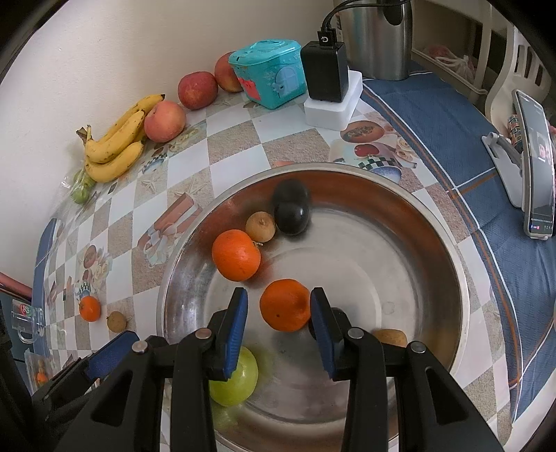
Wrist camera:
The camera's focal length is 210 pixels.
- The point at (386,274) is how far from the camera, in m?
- 0.147 meters or so.
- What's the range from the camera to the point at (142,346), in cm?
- It's about 6.2 centimeters away.
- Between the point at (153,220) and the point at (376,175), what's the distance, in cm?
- ~24.7 centimeters
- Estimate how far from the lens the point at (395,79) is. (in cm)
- 23.2 centimeters or so.
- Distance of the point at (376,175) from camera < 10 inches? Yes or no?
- yes
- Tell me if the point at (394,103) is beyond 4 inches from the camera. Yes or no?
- yes
